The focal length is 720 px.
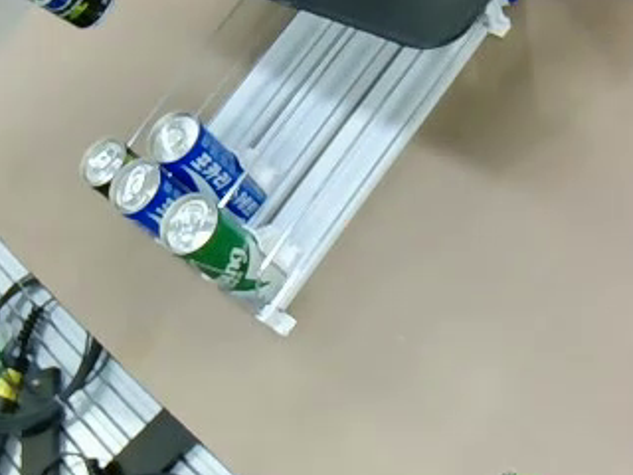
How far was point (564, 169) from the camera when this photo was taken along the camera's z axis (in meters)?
0.61

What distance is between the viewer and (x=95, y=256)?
777mm

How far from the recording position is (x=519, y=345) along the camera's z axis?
56.3 centimetres

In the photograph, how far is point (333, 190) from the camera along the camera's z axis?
68.0 centimetres

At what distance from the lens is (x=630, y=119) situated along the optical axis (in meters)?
0.60

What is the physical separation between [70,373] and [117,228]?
26.1cm

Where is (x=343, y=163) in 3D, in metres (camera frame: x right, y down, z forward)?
(0.026, -0.071, 0.688)

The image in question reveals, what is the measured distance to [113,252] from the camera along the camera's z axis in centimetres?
76.9

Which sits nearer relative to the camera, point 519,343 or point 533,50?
point 519,343

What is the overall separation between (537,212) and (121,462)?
1.835 ft

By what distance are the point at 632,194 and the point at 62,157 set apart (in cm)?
66.2

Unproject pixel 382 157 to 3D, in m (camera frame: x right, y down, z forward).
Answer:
(0.062, -0.076, 0.674)

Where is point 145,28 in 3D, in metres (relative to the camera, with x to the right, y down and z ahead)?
(-0.224, -0.276, 0.903)

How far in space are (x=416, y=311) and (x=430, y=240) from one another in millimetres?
66

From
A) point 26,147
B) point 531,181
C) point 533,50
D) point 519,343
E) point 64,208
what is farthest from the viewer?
point 26,147

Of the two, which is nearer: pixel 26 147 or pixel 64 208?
pixel 64 208

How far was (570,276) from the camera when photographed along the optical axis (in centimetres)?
56.8

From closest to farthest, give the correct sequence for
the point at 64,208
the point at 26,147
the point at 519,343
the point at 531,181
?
the point at 519,343
the point at 531,181
the point at 64,208
the point at 26,147

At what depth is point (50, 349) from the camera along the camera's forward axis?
3.116ft

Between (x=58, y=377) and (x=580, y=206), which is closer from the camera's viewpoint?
(x=580, y=206)

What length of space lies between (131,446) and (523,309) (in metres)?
0.50

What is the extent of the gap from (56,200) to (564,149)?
1.922ft

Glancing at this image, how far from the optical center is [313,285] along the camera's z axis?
0.66 metres
